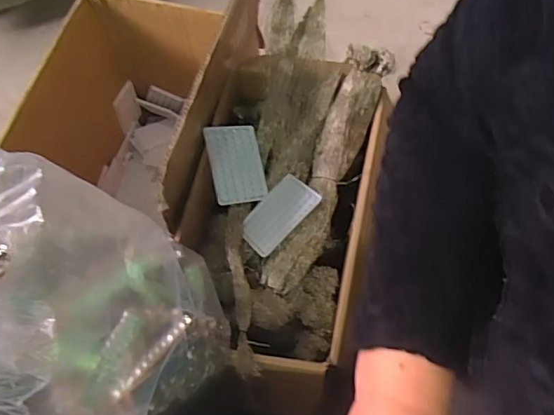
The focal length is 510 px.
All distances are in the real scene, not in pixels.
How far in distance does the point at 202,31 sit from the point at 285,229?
537mm

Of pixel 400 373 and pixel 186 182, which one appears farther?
pixel 186 182

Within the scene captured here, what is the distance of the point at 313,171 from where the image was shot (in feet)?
2.745

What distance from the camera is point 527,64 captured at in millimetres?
201

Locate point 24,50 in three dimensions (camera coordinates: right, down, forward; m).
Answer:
(-0.832, -0.516, 1.660)

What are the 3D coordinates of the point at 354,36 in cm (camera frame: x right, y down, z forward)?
(22.9, -50.8, 151.7)

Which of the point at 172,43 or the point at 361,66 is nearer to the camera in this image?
the point at 361,66

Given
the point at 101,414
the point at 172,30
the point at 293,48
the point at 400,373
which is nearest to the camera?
the point at 400,373

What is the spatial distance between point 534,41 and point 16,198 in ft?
1.535

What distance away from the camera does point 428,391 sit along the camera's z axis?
273mm

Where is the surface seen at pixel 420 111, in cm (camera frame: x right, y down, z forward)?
(9.1, -6.2, 32.8)

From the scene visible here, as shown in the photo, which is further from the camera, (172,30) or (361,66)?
(172,30)

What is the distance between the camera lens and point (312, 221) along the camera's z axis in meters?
0.798

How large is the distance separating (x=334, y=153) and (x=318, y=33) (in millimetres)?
212

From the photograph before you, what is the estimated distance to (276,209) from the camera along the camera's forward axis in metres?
0.835

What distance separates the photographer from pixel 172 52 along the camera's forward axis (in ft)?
3.855

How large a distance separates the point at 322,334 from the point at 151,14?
736mm

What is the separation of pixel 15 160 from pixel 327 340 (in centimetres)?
49.7

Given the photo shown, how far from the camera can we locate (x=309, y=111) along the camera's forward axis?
0.862m

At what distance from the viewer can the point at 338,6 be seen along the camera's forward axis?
1557 mm

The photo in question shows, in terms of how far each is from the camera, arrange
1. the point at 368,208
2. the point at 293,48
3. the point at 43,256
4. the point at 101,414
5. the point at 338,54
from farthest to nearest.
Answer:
the point at 338,54, the point at 293,48, the point at 368,208, the point at 101,414, the point at 43,256

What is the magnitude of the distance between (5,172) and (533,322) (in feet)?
1.635

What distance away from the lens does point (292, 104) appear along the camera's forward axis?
85.6 centimetres
